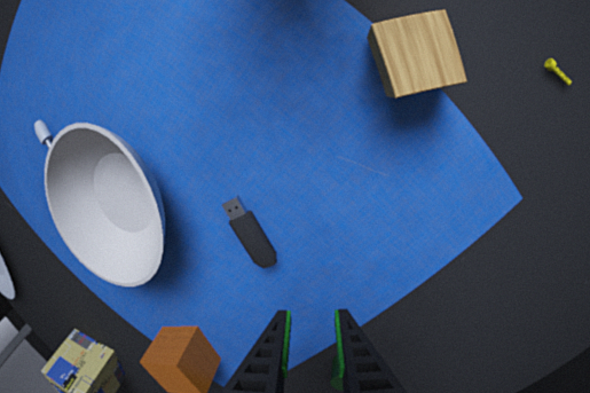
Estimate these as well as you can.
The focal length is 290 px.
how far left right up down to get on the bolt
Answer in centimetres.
14.4cm right, 12.3cm up
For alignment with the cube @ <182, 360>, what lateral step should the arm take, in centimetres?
11.0cm left
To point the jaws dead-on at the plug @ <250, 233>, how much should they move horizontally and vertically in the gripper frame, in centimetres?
3.8cm left, 0.8cm up
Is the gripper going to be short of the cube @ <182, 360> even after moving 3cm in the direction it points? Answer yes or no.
yes
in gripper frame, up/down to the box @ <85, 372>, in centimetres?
19.4cm down
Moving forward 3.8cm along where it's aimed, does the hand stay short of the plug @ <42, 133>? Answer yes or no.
yes
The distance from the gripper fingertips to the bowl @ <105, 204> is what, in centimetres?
~18.6cm
